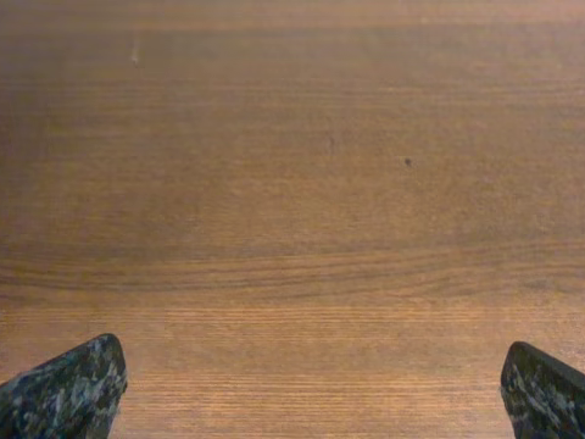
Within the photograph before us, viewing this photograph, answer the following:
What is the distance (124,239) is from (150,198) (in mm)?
38

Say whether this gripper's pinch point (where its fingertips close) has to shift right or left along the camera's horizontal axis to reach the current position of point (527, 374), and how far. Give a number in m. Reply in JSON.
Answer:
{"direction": "right", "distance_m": 0.046}

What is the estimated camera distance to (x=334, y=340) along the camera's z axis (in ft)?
0.878

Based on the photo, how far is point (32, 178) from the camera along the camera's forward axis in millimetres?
343

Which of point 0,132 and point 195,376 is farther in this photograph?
point 0,132

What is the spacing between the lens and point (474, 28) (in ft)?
1.246

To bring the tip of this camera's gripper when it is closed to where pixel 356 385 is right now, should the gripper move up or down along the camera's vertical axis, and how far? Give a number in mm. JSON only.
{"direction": "down", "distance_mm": 75}

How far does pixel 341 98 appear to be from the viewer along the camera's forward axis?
1.166 ft

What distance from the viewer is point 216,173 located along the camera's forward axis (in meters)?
0.332

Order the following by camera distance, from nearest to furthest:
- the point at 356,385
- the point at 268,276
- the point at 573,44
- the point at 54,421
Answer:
the point at 54,421
the point at 356,385
the point at 268,276
the point at 573,44

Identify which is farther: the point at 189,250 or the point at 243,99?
the point at 243,99

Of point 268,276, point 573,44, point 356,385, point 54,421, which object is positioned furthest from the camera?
point 573,44

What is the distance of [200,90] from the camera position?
371mm

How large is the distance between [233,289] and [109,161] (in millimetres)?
160

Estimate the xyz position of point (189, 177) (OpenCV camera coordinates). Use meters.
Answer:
(-0.084, -0.034, 0.332)

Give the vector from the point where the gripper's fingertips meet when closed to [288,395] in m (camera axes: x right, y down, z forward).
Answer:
(-0.008, 0.080, 0.161)

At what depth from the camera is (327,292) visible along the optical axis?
28.2 cm

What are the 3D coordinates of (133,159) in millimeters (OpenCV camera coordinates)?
(-134, -51, 344)

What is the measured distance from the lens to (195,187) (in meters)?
0.328

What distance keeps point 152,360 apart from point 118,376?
194 mm

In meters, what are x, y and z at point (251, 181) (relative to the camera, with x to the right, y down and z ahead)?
(-0.033, -0.031, 0.326)

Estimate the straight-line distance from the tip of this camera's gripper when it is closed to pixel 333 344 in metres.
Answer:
0.181

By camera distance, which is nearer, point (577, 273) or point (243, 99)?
point (577, 273)

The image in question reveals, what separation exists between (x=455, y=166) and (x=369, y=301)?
135 mm

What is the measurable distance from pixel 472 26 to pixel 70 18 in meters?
0.412

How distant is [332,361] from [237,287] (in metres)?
0.085

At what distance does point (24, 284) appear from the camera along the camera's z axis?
30.4cm
